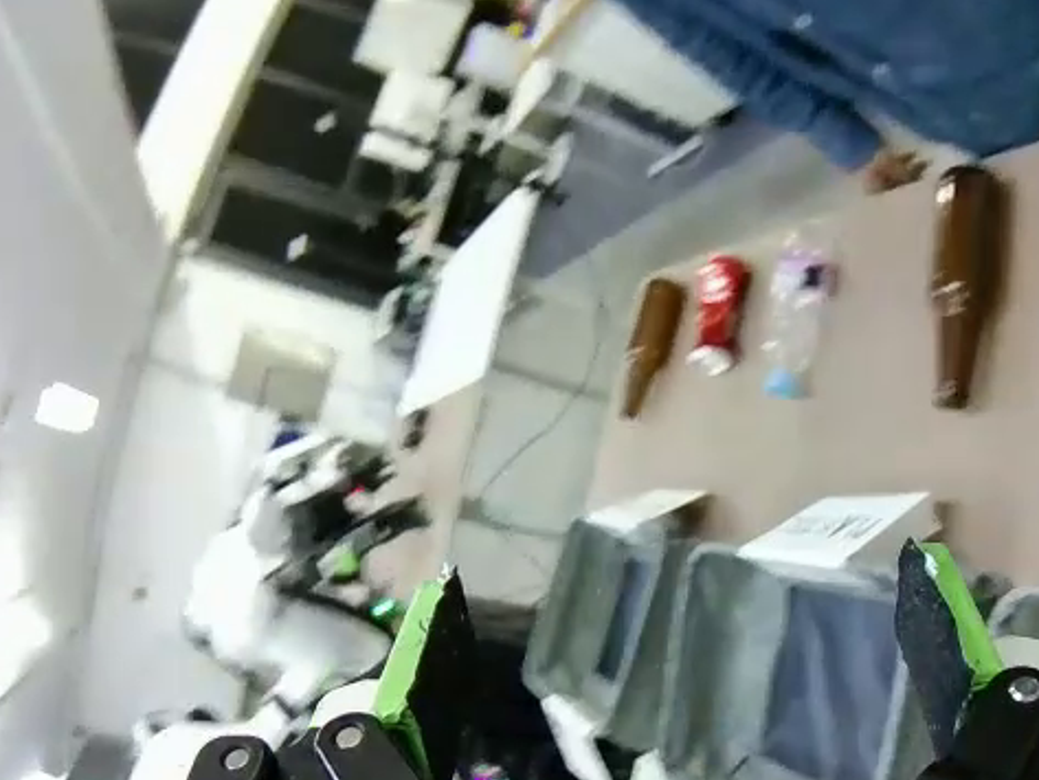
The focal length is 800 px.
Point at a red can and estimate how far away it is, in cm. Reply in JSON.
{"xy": [721, 284], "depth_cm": 82.6}
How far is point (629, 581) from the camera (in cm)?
85.9
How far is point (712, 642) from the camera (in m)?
0.666
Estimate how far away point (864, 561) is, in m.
0.488
